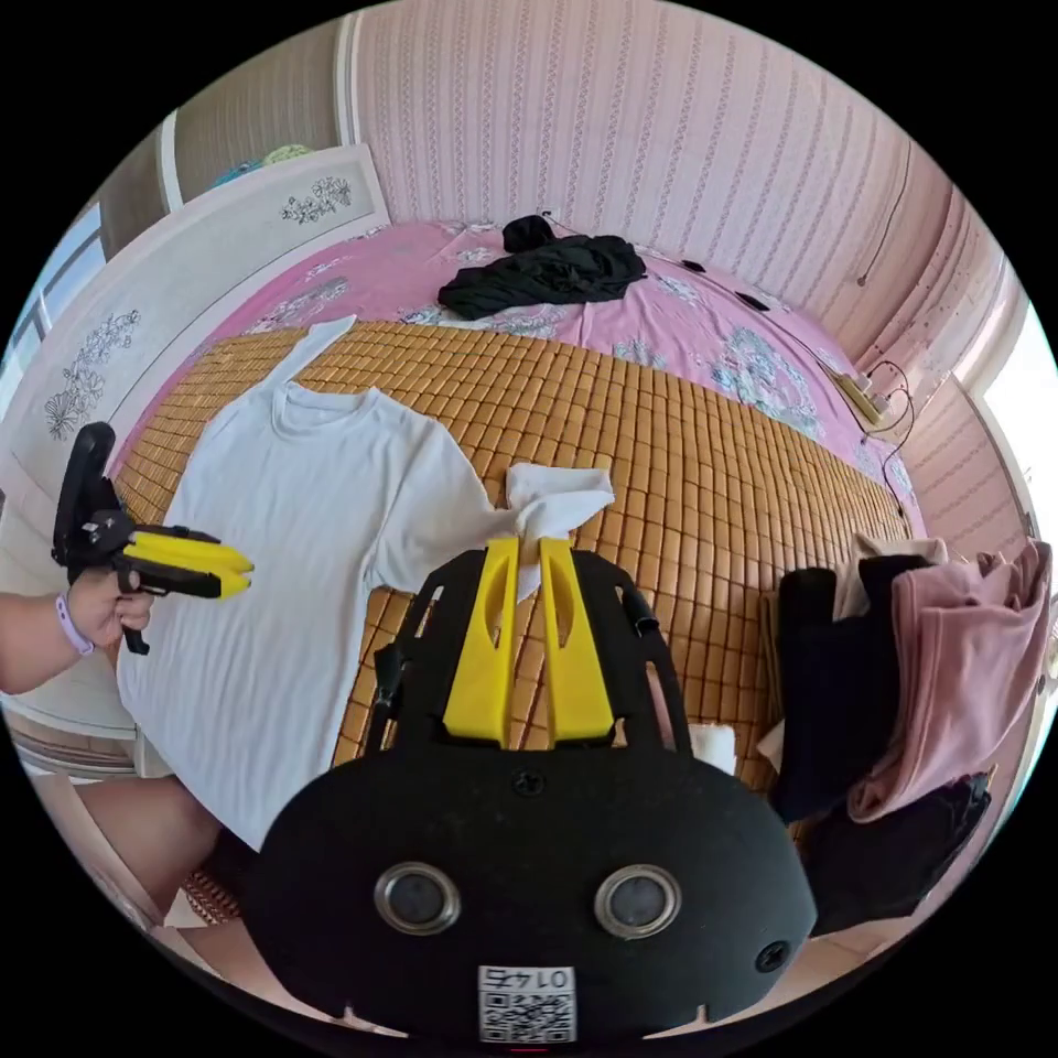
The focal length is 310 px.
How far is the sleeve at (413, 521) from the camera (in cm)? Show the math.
True size ≈ 13.6 cm
Endpoints: (375, 551), (476, 474)
Apparent size = sqrt((476 - 375)^2 + (551 - 474)^2) = 127 px
Distance from the camera = focal length * true size / apparent size = 310 * 13.6 / 127 = 33.2 cm
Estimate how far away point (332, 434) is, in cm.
35.6
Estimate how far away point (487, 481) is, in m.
0.35
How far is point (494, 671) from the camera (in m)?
0.07
